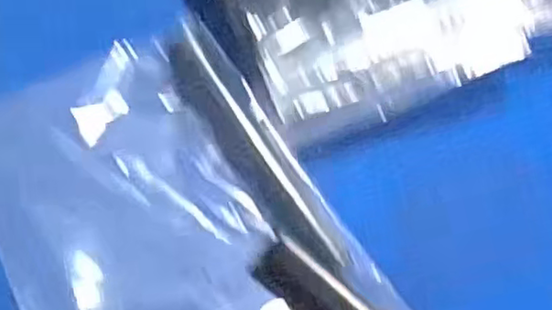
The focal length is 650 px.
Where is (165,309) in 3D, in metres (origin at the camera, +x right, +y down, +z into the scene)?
(-0.073, 0.103, 0.431)

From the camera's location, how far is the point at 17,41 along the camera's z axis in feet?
2.13

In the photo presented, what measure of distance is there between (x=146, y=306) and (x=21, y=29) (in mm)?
355

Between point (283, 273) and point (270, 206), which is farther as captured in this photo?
point (270, 206)

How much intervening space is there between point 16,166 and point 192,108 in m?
0.14

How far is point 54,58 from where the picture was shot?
2.147ft

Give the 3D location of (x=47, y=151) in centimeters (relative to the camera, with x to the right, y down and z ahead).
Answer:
(-17.4, -0.3, 49.8)

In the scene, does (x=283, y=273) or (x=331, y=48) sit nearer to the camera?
(x=283, y=273)

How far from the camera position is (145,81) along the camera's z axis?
53.1cm

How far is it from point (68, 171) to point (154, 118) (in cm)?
7.8

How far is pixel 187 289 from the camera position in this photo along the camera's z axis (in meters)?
0.44

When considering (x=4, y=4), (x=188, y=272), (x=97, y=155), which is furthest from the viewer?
(x=4, y=4)

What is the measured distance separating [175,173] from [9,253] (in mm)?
128

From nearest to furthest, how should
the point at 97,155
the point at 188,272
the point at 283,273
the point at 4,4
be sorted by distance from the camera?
the point at 283,273, the point at 188,272, the point at 97,155, the point at 4,4

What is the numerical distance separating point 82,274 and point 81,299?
1.7 centimetres

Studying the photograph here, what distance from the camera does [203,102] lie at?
0.52 m

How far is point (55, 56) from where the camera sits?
25.76 inches

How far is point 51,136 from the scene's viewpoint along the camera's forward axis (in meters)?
0.51

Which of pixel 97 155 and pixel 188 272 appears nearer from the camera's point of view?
pixel 188 272

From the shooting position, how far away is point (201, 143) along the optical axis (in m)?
0.51

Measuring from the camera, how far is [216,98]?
0.52m

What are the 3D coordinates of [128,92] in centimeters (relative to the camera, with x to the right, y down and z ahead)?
(-11.9, -5.0, 52.8)
